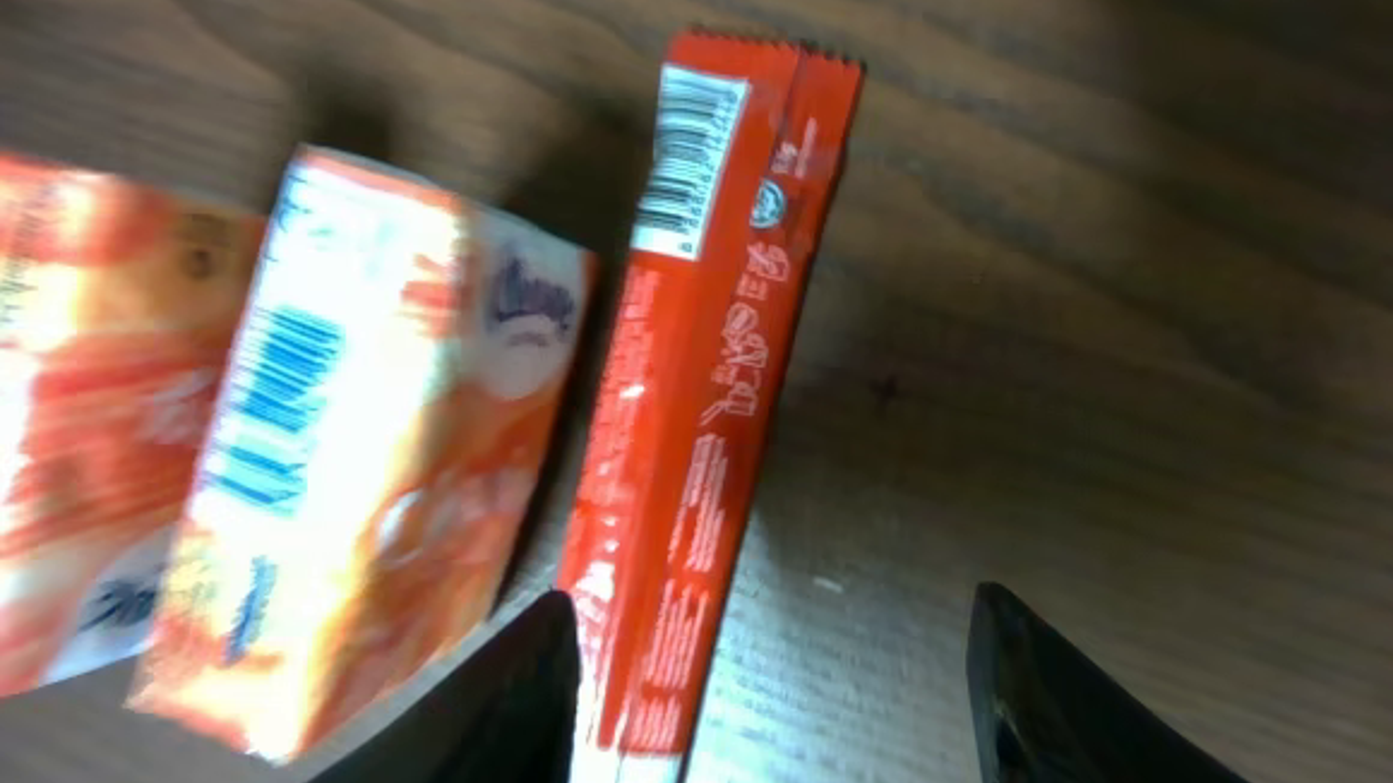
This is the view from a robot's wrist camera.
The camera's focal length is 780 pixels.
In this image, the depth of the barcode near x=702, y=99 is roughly 13.1 cm.
